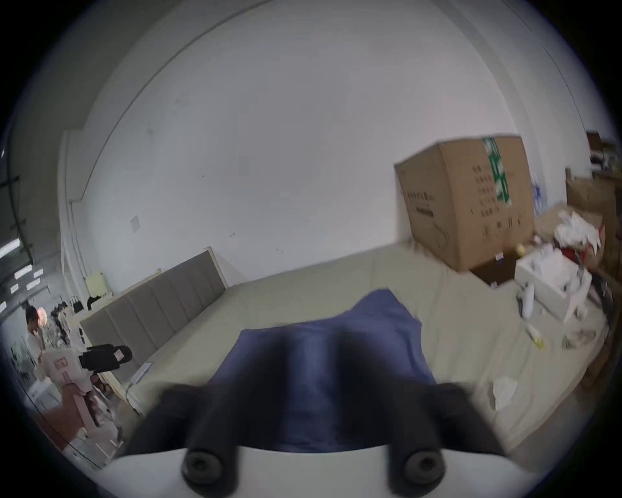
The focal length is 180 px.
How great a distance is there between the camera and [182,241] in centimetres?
144.8

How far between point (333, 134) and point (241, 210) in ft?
2.73

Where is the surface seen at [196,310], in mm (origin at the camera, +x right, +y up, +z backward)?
(-776, -415, -1053)

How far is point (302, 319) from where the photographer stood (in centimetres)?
67.5

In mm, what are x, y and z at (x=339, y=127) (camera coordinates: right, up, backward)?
(186, 781, -1003)

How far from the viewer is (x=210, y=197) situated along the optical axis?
1.28 m

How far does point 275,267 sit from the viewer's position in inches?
53.55

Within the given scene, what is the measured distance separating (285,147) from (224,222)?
728mm

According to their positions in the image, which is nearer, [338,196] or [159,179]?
[338,196]

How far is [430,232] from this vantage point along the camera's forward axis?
80.0 cm

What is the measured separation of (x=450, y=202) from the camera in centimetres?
52.9

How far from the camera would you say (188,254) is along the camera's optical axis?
1.47 meters

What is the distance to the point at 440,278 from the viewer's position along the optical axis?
0.59m

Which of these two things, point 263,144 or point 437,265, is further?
point 263,144

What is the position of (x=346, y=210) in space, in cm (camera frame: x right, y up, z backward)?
(22.8, 25.3, -116.0)

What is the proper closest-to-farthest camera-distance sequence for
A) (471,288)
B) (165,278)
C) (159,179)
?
(471,288) < (165,278) < (159,179)

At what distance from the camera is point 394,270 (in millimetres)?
795

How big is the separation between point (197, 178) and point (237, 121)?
558mm

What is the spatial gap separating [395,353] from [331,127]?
1.22 m

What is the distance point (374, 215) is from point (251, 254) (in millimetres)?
936

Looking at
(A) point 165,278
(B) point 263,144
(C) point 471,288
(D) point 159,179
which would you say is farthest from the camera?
(D) point 159,179

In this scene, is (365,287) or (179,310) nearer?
(365,287)

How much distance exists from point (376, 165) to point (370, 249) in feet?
1.81
